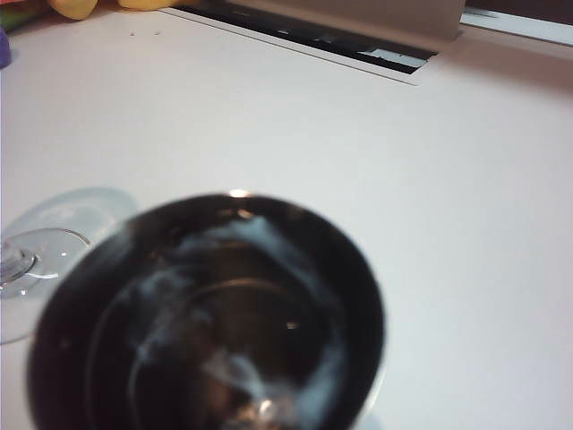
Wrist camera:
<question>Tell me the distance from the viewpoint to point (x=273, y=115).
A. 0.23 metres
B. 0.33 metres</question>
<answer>B. 0.33 metres</answer>
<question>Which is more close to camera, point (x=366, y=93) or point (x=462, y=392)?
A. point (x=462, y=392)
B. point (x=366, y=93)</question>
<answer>A. point (x=462, y=392)</answer>
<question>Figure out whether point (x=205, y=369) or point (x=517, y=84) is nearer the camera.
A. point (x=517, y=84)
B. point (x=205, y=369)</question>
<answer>B. point (x=205, y=369)</answer>
